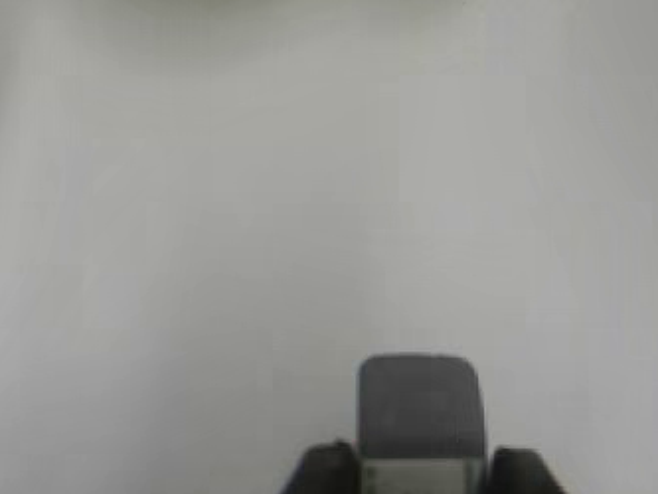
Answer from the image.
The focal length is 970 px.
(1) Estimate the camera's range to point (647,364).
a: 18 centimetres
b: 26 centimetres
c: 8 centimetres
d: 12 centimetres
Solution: b
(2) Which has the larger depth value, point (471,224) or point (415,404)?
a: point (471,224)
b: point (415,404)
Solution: a
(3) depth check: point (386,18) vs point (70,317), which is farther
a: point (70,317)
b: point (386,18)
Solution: b
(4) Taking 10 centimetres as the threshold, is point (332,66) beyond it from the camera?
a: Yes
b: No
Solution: a
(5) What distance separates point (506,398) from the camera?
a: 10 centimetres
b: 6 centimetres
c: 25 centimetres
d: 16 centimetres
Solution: c
